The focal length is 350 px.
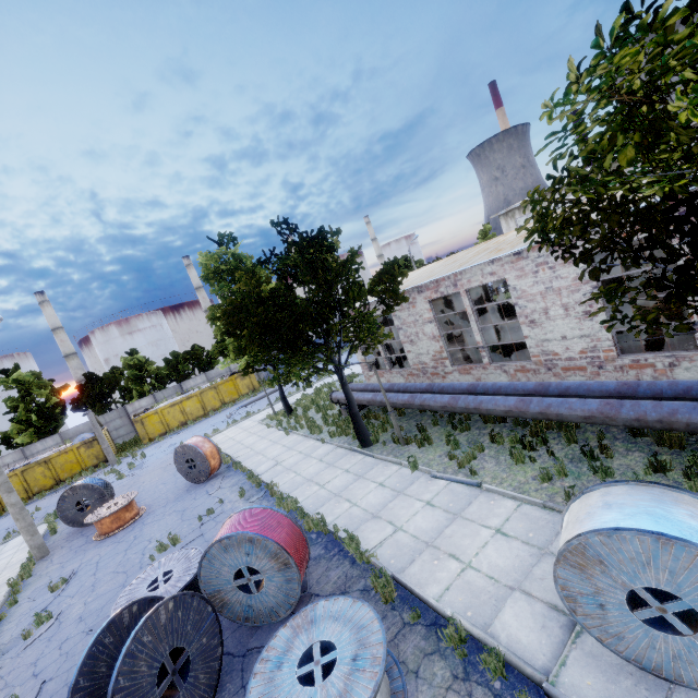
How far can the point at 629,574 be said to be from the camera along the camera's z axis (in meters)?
3.91

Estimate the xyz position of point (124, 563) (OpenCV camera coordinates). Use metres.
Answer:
(-7.54, 7.21, 11.73)

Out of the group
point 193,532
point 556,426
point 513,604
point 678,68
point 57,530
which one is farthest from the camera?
point 57,530

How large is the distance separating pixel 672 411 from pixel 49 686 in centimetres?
1424

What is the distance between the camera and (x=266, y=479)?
46.1 ft

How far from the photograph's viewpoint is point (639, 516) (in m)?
3.89

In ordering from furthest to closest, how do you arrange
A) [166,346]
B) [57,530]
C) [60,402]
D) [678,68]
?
[166,346] → [60,402] → [57,530] → [678,68]

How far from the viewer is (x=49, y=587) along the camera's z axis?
11555 mm

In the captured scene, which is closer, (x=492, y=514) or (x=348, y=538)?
(x=492, y=514)

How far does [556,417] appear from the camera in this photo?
339 inches

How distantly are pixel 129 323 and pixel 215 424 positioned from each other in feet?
153

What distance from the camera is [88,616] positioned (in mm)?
9570

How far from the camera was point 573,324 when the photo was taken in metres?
10.7

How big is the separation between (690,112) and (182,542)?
1454 cm

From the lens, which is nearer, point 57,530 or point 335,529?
point 335,529

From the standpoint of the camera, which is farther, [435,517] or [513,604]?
[435,517]

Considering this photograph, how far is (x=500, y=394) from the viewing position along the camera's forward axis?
432 inches

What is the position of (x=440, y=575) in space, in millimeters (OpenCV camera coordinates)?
(1731, 4301, 6633)

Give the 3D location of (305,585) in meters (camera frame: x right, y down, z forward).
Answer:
(-0.94, 5.16, 7.63)

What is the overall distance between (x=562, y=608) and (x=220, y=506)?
454 inches

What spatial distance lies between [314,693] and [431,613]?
2334mm

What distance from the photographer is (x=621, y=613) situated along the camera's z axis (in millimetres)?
4129

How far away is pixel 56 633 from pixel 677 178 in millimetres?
15591
